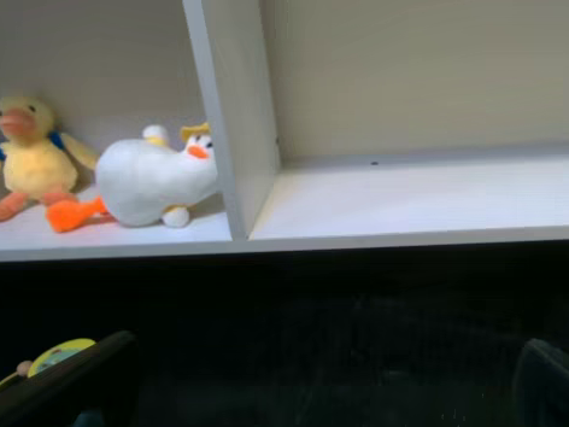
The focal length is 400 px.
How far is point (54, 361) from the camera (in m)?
0.320
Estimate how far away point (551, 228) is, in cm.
30.0
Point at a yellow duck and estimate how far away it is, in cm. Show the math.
Location: (40, 170)
Edge pixels: (18, 212), (53, 111)
Span in pixels = sqrt((53 - 18)**2 + (212 - 111)**2) = 107 px
Real span ~ 11.6 cm
Distance from the camera = focal length * real span / span in pixels = 400 * 11.6 / 107 = 43.4 cm
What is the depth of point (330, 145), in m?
0.466
